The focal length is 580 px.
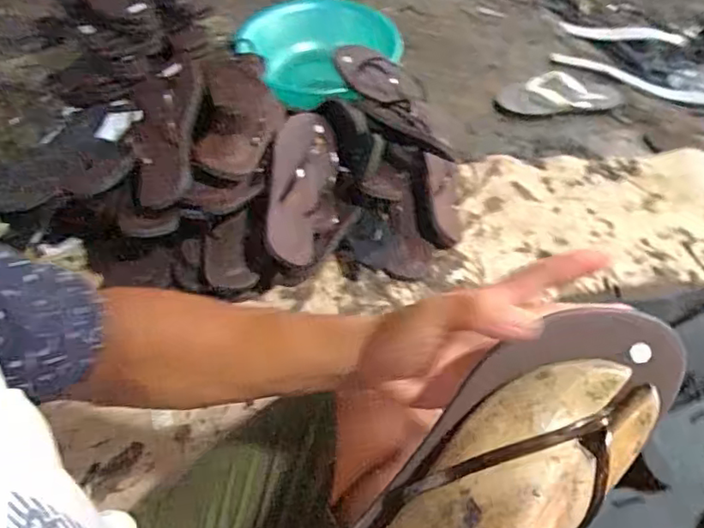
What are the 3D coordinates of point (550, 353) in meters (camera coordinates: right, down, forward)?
(0.117, 0.053, 0.337)

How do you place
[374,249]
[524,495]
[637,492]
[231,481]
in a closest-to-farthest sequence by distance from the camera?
[524,495], [231,481], [637,492], [374,249]

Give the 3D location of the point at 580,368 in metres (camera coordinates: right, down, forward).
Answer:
(0.128, 0.059, 0.320)

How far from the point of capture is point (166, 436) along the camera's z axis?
28.52 inches

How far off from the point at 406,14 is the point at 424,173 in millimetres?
703

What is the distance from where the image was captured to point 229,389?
16.52 inches

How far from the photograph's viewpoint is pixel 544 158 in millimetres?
1050

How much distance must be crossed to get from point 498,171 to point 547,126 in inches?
7.31

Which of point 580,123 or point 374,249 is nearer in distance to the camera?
point 374,249

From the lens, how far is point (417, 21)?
54.28 inches

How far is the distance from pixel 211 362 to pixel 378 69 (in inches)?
30.15

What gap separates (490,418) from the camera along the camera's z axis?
12.67 inches

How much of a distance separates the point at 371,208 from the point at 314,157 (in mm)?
136

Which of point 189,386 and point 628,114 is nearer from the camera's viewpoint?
point 189,386

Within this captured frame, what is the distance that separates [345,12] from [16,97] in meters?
0.701

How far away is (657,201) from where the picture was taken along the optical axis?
990 millimetres

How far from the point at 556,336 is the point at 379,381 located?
0.389 ft

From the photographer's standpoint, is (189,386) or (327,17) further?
(327,17)

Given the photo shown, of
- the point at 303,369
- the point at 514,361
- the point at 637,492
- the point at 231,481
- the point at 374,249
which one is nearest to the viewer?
the point at 514,361

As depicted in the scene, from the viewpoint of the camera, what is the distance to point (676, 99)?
4.012ft

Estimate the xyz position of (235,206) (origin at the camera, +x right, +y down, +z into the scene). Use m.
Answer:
(-0.153, -0.076, 0.772)

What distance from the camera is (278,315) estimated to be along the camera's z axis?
1.330ft

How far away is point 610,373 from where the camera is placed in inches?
12.48
